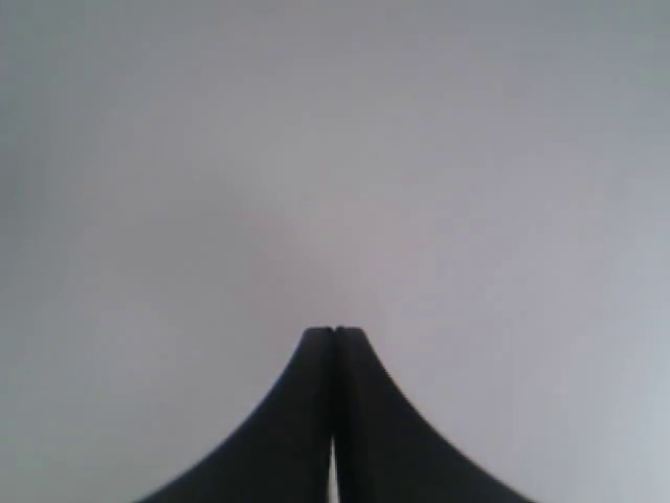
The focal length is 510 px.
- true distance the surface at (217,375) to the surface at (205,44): 13.2 inches
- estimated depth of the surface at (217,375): 20.8 inches
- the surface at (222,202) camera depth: 20.5 inches
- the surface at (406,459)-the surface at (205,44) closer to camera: The surface at (406,459)
